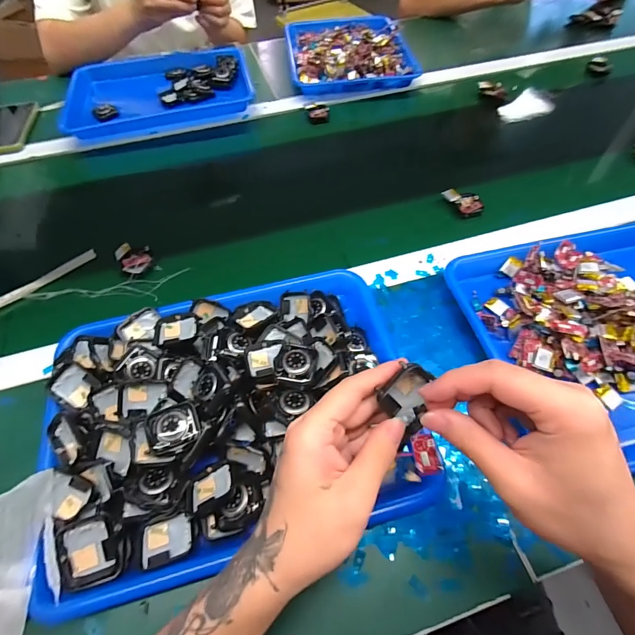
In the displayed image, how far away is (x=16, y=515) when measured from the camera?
0.864ft

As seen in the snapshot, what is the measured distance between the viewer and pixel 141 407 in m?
0.325

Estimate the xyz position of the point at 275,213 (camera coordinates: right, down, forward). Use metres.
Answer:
(-0.135, -0.329, 1.129)

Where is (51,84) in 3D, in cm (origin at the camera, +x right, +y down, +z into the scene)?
(-57.1, -49.9, 75.2)

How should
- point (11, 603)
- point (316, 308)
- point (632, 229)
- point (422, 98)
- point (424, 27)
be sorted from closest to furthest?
point (11, 603) → point (316, 308) → point (632, 229) → point (422, 98) → point (424, 27)

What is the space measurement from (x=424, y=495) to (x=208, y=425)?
195mm

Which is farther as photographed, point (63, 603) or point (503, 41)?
point (503, 41)

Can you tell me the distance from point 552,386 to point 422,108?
70.7cm

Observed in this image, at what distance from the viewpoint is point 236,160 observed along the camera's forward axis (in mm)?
1003

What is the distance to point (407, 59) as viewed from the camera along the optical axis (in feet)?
2.338

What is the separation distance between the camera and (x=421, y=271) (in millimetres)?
447

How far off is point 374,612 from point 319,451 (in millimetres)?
168

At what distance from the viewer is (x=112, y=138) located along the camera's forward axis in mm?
602

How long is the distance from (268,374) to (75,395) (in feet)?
0.605

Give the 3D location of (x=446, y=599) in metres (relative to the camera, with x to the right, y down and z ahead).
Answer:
(0.099, 0.217, 0.280)

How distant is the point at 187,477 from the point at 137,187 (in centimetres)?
90.2

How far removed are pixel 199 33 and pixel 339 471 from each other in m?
1.015

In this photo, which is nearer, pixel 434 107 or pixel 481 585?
pixel 481 585

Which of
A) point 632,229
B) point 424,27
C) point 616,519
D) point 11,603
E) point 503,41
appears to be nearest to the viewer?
point 616,519

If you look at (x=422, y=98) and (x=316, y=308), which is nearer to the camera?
(x=316, y=308)

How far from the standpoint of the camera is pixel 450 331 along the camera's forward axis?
0.411m

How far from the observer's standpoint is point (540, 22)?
102.8 centimetres

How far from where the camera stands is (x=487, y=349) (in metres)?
0.364
